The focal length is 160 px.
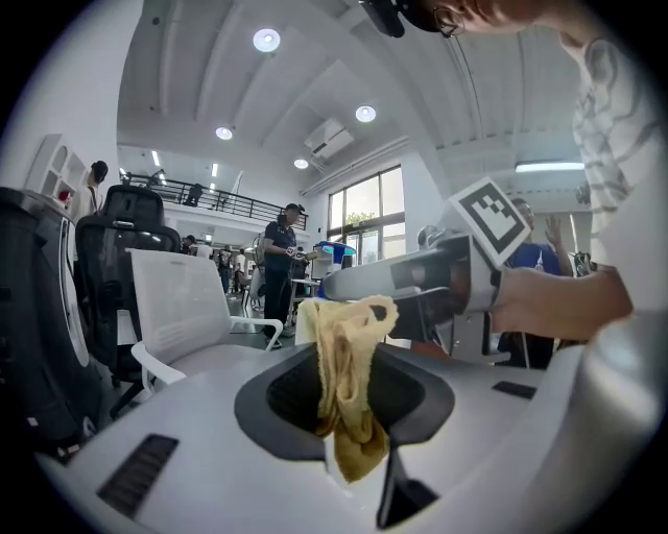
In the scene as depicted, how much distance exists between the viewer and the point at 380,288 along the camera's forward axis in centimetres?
11.8

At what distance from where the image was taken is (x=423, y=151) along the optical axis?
1.539 m

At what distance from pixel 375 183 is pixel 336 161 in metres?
1.785

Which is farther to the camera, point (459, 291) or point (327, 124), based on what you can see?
point (327, 124)

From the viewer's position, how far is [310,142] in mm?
4379

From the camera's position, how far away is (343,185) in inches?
229.29

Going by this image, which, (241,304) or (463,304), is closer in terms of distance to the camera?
(463,304)

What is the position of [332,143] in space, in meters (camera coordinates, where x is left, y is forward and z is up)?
(0.131, 4.357, 3.998)

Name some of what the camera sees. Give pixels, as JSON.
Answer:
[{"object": "white chair", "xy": [187, 307]}, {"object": "yellow cloth", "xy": [351, 354]}]

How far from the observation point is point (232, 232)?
5.066 meters

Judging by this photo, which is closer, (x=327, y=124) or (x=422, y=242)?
(x=422, y=242)

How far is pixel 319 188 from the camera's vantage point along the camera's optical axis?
6.105 m

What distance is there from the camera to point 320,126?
12.576 feet

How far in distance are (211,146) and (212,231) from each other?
119.50 inches

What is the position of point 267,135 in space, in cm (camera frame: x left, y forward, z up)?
(240.6, 432.7, 461.9)

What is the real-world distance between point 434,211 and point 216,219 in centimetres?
640.9

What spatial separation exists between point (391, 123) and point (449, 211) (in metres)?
5.793

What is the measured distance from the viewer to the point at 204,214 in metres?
4.022
